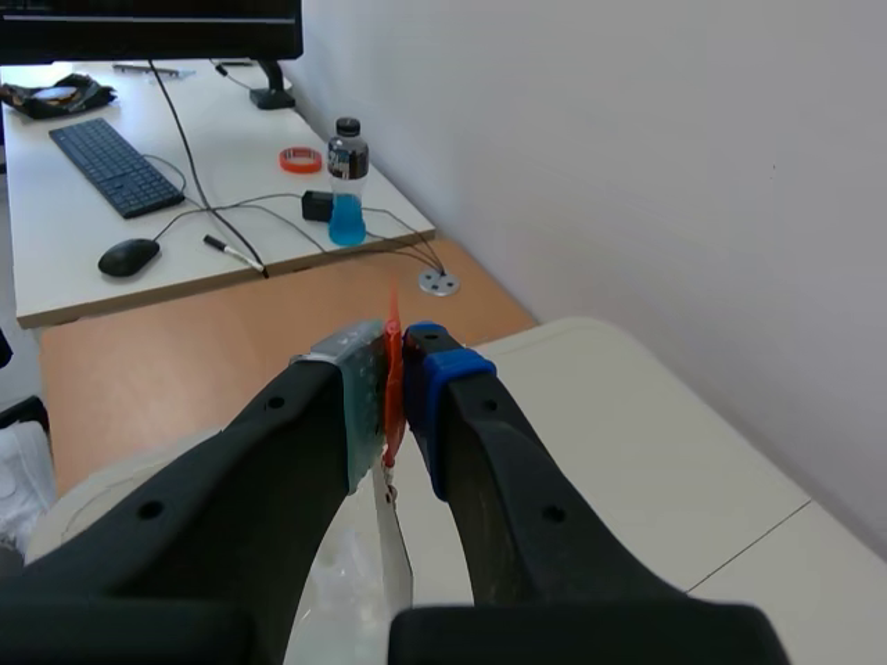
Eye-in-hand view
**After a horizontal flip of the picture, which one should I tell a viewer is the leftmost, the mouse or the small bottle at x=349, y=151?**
the small bottle

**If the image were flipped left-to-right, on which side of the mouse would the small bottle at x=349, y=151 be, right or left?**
left

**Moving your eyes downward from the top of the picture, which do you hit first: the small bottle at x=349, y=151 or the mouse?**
the small bottle

